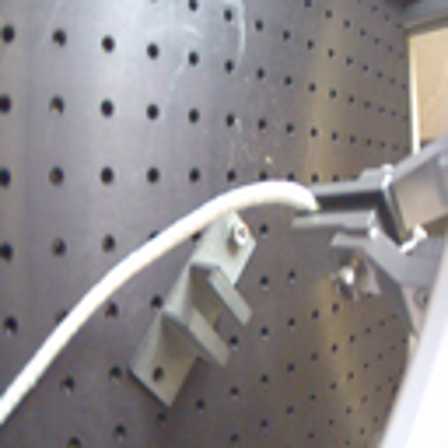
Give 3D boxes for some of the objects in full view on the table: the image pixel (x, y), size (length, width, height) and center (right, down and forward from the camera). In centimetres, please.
1. gray metal bracket: [183, 330], [8.7, 3.1, 2.9], [-0.9, 3.3, 18.9] cm

